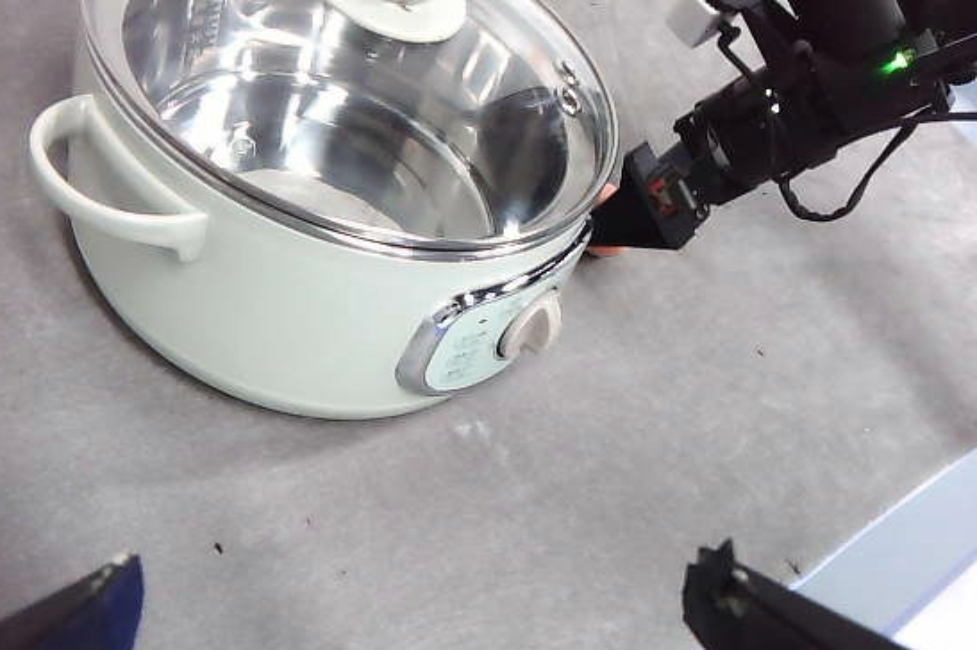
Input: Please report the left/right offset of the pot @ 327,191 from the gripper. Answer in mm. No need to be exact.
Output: 55 millimeters to the left
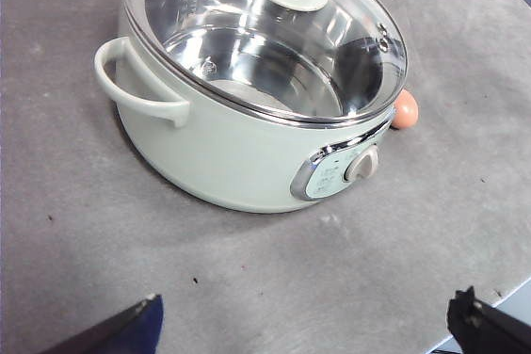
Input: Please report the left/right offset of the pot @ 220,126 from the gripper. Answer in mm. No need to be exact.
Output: 62 millimeters to the left
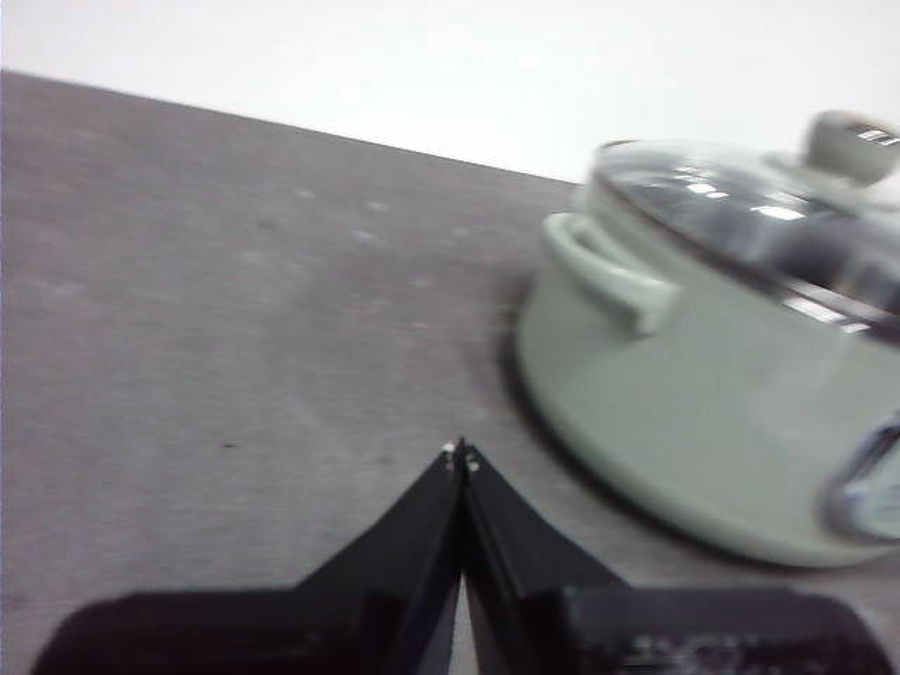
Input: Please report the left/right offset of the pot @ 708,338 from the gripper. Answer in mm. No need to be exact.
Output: 102 millimeters to the right
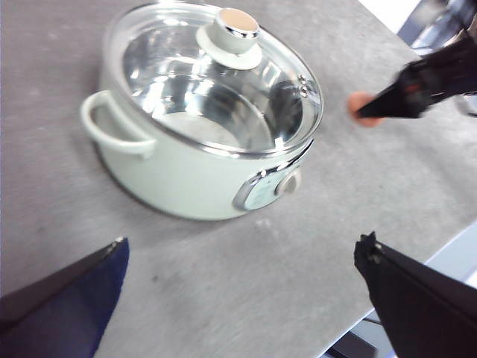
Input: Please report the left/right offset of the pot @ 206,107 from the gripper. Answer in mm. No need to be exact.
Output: 55 millimeters to the left
